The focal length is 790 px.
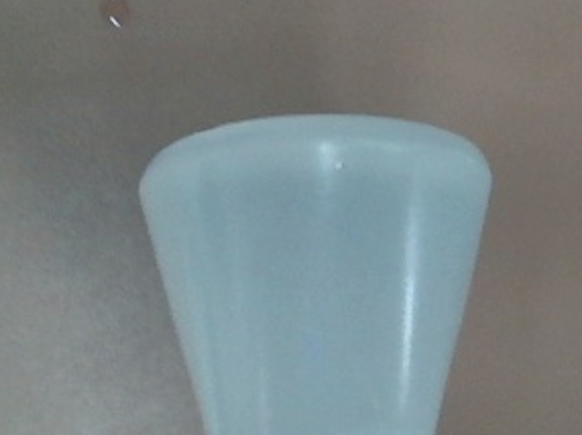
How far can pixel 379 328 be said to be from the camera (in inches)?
5.03

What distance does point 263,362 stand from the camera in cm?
13.0

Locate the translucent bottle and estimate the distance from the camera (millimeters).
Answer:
(318, 312), 127 millimeters

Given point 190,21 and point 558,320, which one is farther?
point 558,320

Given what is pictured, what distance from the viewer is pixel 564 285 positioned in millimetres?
427

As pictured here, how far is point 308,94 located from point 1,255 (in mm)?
140

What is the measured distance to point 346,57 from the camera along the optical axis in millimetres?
328

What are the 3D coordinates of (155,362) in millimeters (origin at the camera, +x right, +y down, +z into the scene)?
(-62, 68, 381)

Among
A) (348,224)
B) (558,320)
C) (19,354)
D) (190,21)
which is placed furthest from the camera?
(558,320)

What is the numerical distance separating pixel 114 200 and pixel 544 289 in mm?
235

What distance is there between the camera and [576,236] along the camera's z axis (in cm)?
41.2

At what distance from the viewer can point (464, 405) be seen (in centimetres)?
45.2

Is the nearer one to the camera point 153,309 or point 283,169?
point 283,169

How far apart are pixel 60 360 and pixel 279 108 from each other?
150 millimetres

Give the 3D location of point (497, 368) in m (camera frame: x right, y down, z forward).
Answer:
(0.119, 0.087, 0.445)

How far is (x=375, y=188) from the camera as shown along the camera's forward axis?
0.415 feet

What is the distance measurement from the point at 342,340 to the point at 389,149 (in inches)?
1.25

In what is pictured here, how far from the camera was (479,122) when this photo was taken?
0.36 m
